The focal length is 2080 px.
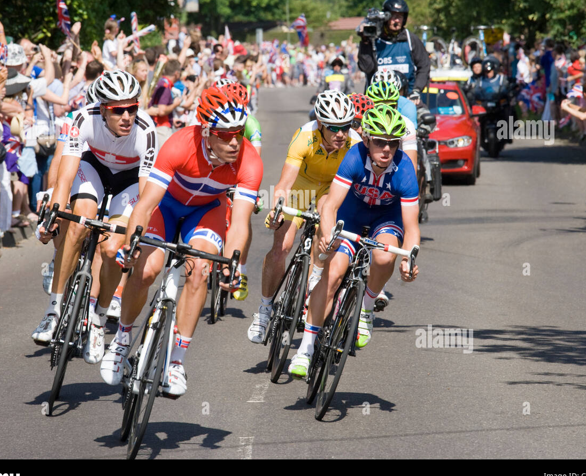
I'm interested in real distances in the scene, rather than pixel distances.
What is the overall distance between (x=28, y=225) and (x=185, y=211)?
678 inches

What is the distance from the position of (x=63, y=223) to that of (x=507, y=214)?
18.5 metres

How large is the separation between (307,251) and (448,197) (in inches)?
852

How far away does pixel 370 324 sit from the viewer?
15.8 metres

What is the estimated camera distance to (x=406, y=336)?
724 inches

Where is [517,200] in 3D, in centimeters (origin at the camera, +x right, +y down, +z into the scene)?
(392, -65, 3629)

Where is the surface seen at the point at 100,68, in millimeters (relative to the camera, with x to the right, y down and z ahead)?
(-2589, -2287, 27978)

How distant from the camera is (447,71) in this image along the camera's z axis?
49831mm

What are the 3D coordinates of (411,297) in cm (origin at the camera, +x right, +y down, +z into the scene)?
(126, 62, 2196)

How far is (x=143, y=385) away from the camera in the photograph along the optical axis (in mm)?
11542

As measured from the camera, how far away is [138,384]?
38.0ft

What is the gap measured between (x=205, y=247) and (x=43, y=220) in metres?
1.29

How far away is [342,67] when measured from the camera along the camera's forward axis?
58.9 metres

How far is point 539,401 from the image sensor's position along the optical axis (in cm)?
1412

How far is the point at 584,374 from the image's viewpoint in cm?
1575

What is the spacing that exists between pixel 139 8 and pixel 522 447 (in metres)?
47.5

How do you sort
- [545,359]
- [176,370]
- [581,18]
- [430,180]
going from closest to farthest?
1. [176,370]
2. [545,359]
3. [430,180]
4. [581,18]

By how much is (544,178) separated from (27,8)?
11.1 metres

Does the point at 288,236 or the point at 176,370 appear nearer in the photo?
the point at 176,370

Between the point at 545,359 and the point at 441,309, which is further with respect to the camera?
the point at 441,309

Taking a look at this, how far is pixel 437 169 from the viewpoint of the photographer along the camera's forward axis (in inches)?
1141

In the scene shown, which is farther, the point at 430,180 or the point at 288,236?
the point at 430,180

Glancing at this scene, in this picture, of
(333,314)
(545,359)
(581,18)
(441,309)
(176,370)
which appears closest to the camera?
(176,370)
